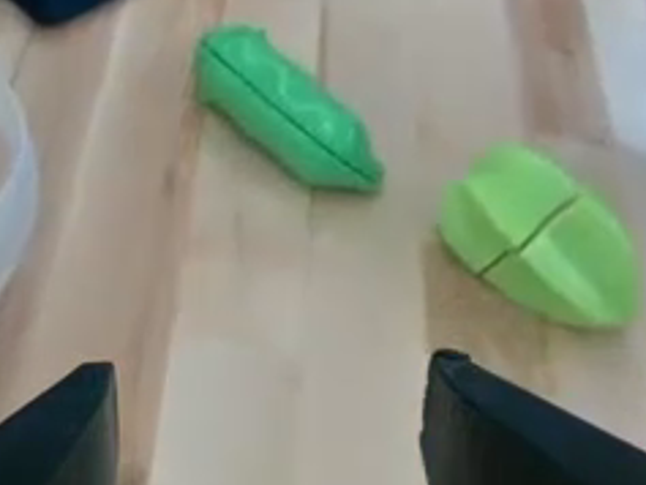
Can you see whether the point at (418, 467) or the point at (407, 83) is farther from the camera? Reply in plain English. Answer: The point at (407, 83) sits farther back.
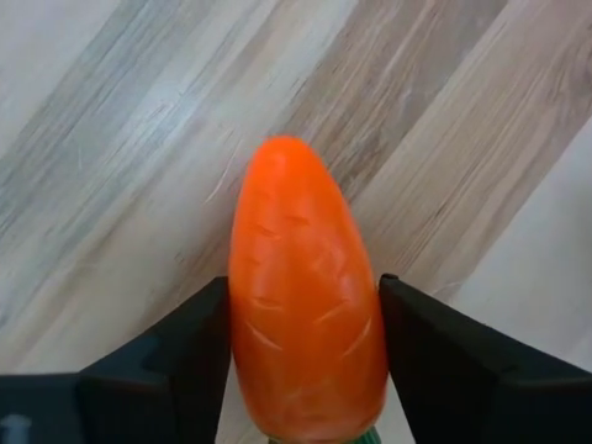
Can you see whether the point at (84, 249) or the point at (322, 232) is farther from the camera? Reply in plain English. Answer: The point at (84, 249) sits farther back.
